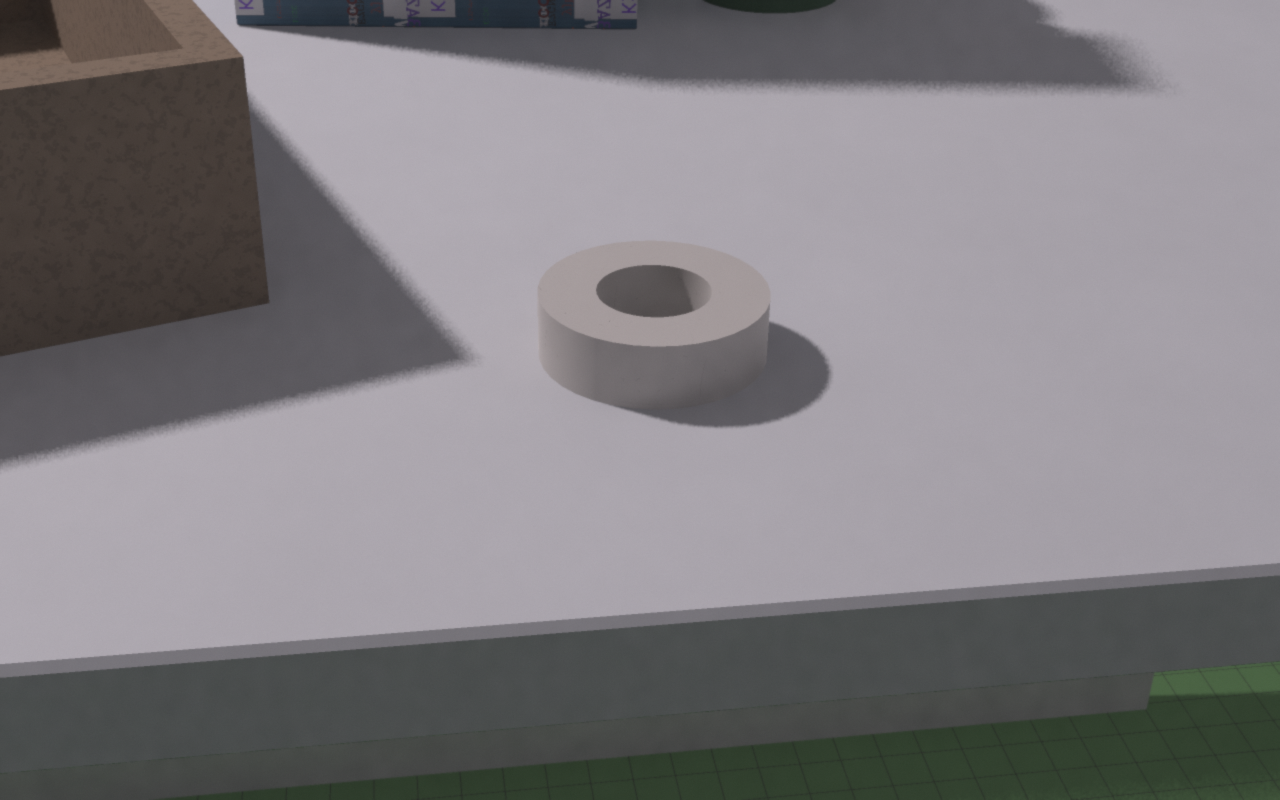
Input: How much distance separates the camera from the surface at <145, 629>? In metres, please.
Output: 0.361
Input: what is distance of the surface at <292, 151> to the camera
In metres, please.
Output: 0.592
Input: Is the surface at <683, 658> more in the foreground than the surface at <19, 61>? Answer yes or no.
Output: Yes.
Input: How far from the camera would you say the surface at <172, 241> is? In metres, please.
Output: 0.470
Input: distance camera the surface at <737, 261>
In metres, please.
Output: 0.479
